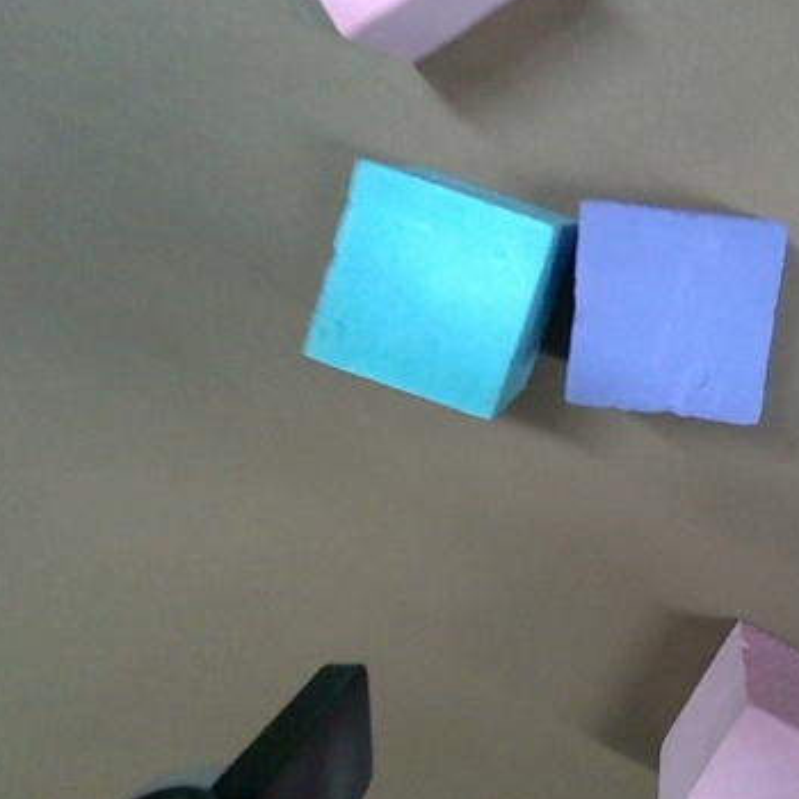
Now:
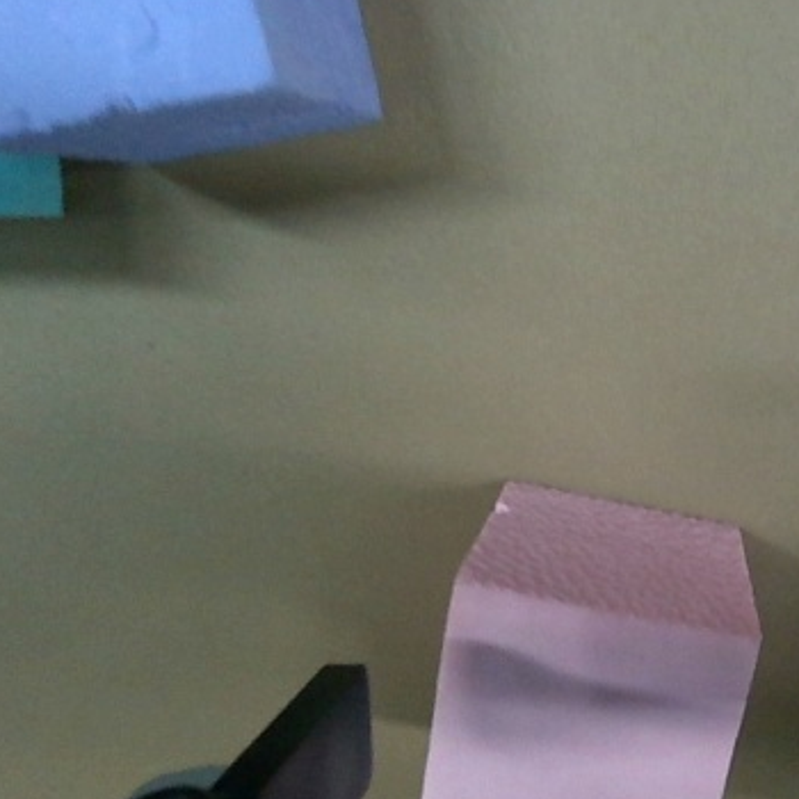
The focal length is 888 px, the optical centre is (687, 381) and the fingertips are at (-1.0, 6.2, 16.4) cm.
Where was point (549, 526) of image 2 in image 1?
[774, 666]
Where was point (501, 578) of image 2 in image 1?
[767, 706]
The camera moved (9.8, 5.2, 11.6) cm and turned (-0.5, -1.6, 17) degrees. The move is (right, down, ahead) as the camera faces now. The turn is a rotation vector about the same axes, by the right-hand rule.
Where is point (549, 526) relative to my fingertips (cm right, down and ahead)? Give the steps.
In image 1: (774, 666)
Lens distortion: small
With the camera's turn undone = (774, 666) rotated by (0.5, 1.6, -17) degrees = (877, 617)
Shift in x = 877 - 549 = 328 px
Pixels from centre = 877 - 687 = 190 px
Depth = (focal length * move right - pixels from centre * move ahead) / shift = (888 * 9.8 - 190 * 11.6) / 328 = (8702.4 - 2204) / 328 = 6498.4 / 328 = 19.8 cm
Right of the camera = (x - centre x) * depth / focal length = (549 - 687) * 19.8 / 888 = -3.1 cm
Down from the camera = (y - centre y) * depth / focal length = (526 - 381) * 19.8 / 888 = 3.2 cm
Offset = (right, down, depth) - fingertips = (-3.1, 3.2, 19.8) - (-1.0, 6.2, 16.4) = (-2.1, -3.0, 3.4) cm
Between the fingers? no
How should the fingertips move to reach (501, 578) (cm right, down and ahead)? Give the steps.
In image 1: (767, 706)
Lens distortion: small
With the camera's turn undone = (767, 706) rotated by (0.5, 1.6, -17) degrees = (882, 658)
Shift in x = 882 - 501 = 381 px
Pixels from centre = 882 - 687 = 195 px
Depth = (focal length * move right - pixels from centre * move ahead) / shift = (888 * 9.8 - 195 * 11.6) / 381 = (8702.4 - 2262) / 381 = 6440.4 / 381 = 16.9 cm
Right of the camera = (x - centre x) * depth / focal length = (501 - 687) * 16.9 / 888 = -3.5 cm
Down from the camera = (y - centre y) * depth / focal length = (578 - 381) * 16.9 / 888 = 3.7 cm
Offset = (right, down, depth) - fingertips = (-3.5, 3.7, 16.9) - (-1.0, 6.2, 16.4) = (-2.5, -2.5, 0.5) cm
Between the fingers? no
